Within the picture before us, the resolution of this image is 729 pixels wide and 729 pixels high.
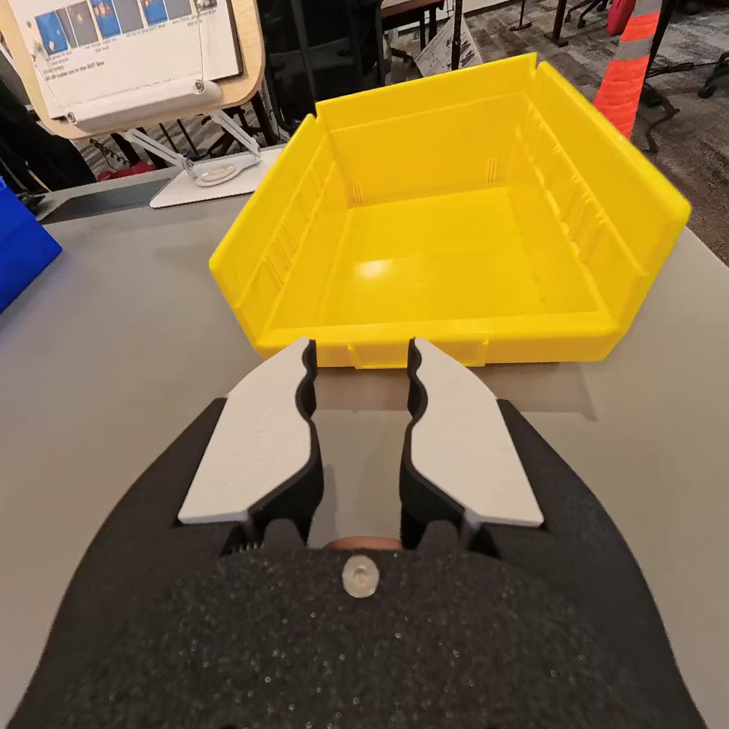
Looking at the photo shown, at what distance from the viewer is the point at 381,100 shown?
0.309 meters

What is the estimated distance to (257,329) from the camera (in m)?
0.194

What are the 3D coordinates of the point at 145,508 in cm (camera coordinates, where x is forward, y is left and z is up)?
(6.2, 4.5, -2.9)

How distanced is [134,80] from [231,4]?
0.150 meters

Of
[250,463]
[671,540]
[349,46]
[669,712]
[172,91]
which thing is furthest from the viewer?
[349,46]

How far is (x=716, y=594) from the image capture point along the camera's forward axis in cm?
12.5

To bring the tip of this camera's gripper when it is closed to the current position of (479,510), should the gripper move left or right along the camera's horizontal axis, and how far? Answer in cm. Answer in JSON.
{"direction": "right", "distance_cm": 2.4}

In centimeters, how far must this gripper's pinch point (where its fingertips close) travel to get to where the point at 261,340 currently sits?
8.2

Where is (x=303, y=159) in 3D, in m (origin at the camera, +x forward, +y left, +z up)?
(0.273, 0.055, 0.183)

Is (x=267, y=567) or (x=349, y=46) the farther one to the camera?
(x=349, y=46)

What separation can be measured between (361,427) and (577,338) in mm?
132

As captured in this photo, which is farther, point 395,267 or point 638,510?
point 395,267

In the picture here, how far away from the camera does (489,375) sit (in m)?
0.206

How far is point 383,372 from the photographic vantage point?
0.224 m

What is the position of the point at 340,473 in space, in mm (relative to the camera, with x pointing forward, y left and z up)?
(186, 14, -66)

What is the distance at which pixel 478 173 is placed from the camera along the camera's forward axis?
34.1cm

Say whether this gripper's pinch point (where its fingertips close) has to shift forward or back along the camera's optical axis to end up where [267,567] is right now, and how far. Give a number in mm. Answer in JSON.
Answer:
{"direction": "back", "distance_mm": 93}

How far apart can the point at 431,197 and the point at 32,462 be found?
45.2 centimetres

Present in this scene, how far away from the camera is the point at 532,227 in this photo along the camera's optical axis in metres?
0.257

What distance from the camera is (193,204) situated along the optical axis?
500 millimetres

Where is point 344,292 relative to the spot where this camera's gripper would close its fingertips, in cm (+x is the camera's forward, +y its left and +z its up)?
(14.3, 1.8, 5.7)

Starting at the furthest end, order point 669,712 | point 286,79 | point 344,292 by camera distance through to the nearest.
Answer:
point 286,79, point 344,292, point 669,712

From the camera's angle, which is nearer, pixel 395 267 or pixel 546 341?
pixel 546 341

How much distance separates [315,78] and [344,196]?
1512 mm

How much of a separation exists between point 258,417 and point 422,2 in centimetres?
230.9

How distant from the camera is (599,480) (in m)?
0.157

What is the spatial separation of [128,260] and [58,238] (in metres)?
0.233
